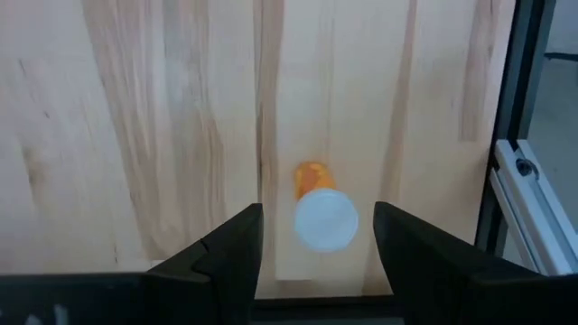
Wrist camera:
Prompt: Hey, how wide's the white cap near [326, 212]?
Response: Roughly 1.0 inches.

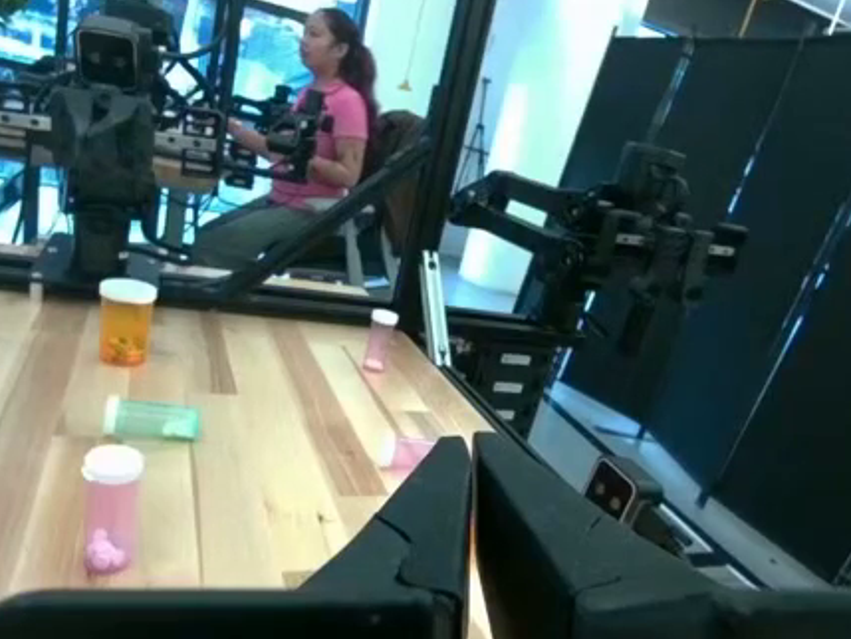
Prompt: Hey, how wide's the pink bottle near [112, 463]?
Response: Roughly 0.9 inches.

